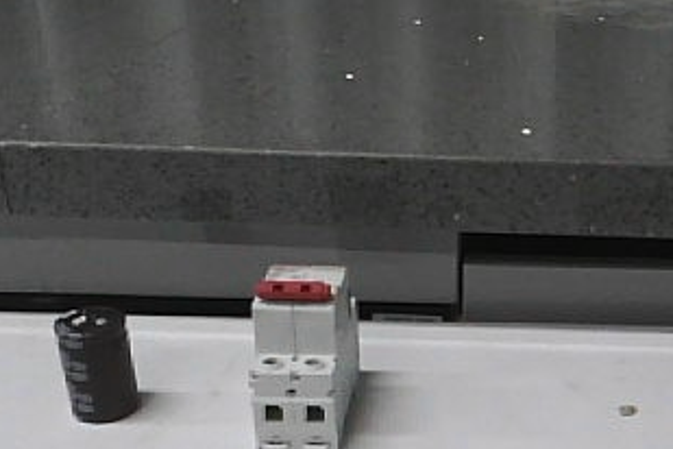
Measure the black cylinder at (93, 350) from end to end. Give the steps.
Actual size ≈ 5.3 cm
Edge pixels: (86, 309), (108, 424)
Size in the image = √((108 − 86)² + (424 − 309)²) = 117 px
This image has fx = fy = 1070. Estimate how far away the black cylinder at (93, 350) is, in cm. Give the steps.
Distance from the camera = focal length × actual size ÷ size in the image = 1070 × 5.3 ÷ 117 = 48.5 cm
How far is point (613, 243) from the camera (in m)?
0.579
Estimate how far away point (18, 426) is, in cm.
49.0
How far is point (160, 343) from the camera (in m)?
0.563
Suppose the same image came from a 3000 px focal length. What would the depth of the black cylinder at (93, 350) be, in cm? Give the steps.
Distance from the camera = focal length × actual size ÷ size in the image = 3000 × 5.3 ÷ 117 = 135.9 cm
